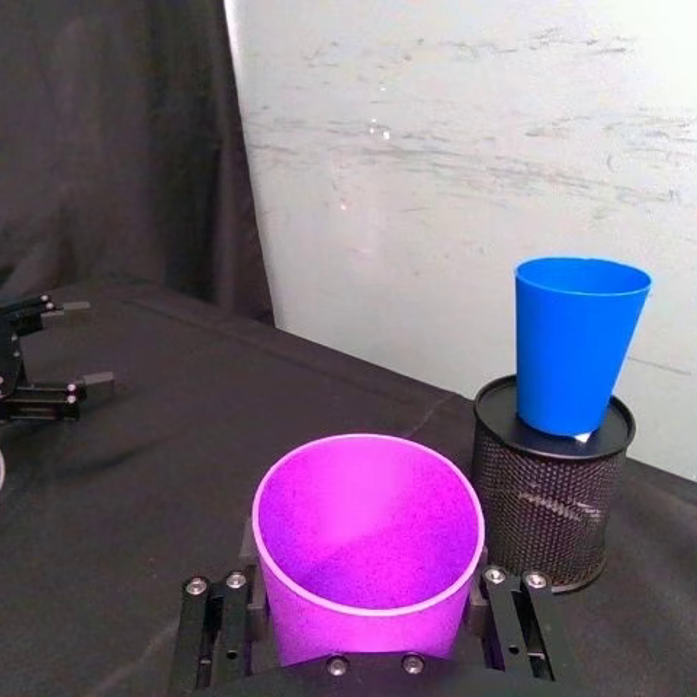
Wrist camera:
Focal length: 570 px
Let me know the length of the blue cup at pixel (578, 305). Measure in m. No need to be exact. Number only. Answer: 0.09
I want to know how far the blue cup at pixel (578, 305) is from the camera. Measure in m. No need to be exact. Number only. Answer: 0.26
